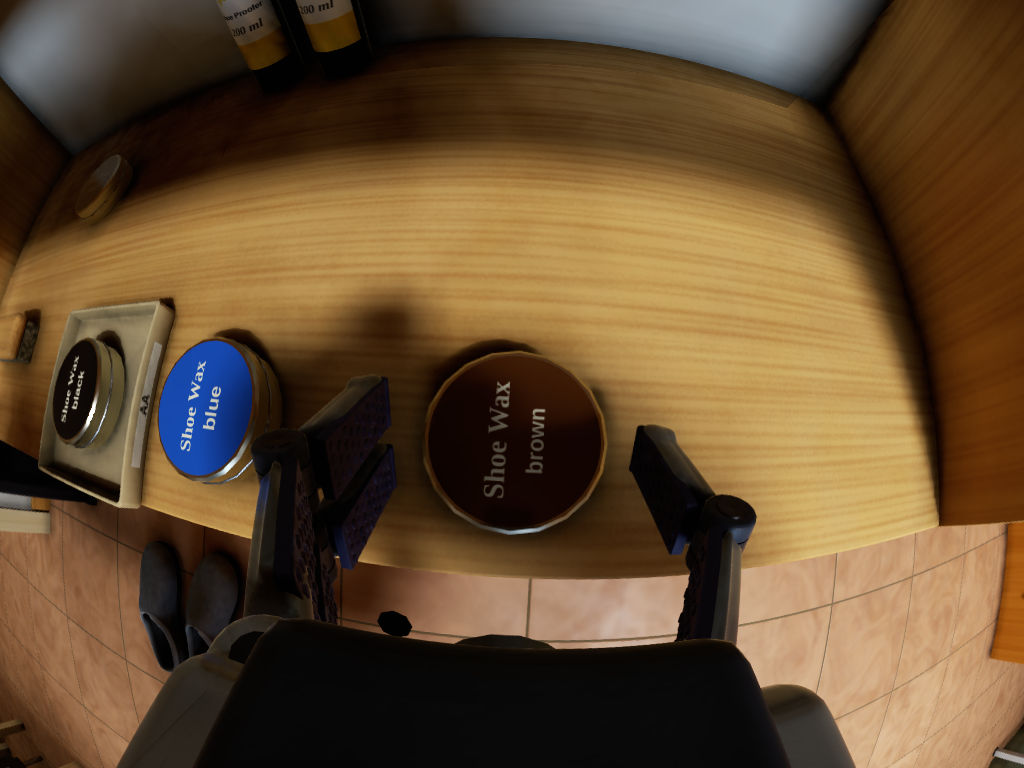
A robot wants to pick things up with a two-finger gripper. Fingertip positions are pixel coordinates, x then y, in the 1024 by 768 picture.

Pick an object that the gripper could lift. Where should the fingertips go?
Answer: [[409, 435], [618, 452]]

